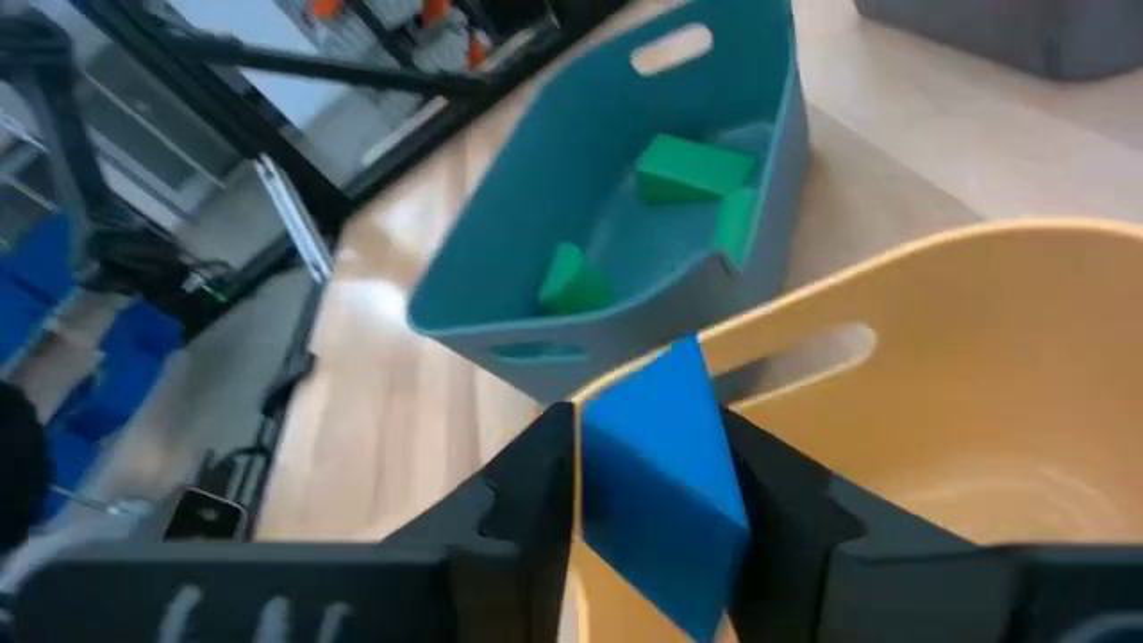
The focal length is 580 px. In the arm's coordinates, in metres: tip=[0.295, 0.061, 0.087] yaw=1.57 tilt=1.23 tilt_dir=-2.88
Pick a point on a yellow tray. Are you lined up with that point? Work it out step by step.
Yellow tray: pixel (947, 340)
Going straight down, the gripper lands at: (807, 586)
Gap right in the picture ≈ 0.059 m
Gap up in the picture ≈ 0.031 m
Picture right, in the arm's axes = (cos(yaw), sin(yaw)) = (cos(1.57), sin(1.57)) = (0.001, 1.000)
Picture up, in the arm's axes = (-sin(yaw), cos(yaw)) = (-1.000, 0.001)
Move = gap right * picture right + gap up * picture up = 0.059 * (0.001, 1.000) + 0.031 * (-1.000, 0.001) = (-0.031, 0.059) m
New position = tip + move = (0.295, 0.061) + (-0.031, 0.059) = (0.264, 0.120) m
Length of the move = sqrt((-0.031)^2 + 0.059^2) = 0.067 m
Lined up (within 0.02 m)? 0.067 >= 0.02, so no
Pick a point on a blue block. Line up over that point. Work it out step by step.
Blue block: pixel (661, 479)
Going straight down, the gripper lands at: (807, 586)
Gap right in the picture ≈ 0.013 m, after correcting for the viewing angle (in raw pixels, the point is left of the landing spot)
Gap up in the picture ≈ -0.023 m, after correcting for the viewing angle (in raw pixels, the point is above the landing spot)
Picture right, in the arm's axes = (cos(yaw), sin(yaw)) = (cos(1.57), sin(1.57)) = (0.001, 1.000)
Picture up, in the arm's axes = (-sin(yaw), cos(yaw)) = (-1.000, 0.001)
Move = gap right * picture right + gap up * picture up = 0.013 * (0.001, 1.000) + (-0.023) * (-1.000, 0.001) = (0.023, 0.013) m
New position = tip + move = (0.295, 0.061) + (0.023, 0.013) = (0.318, 0.074) m
Length of the move = sqrt(0.023^2 + 0.013^2) = 0.026 m
Lined up before the move (within 0.02 m)? 0.026 >= 0.02, so no
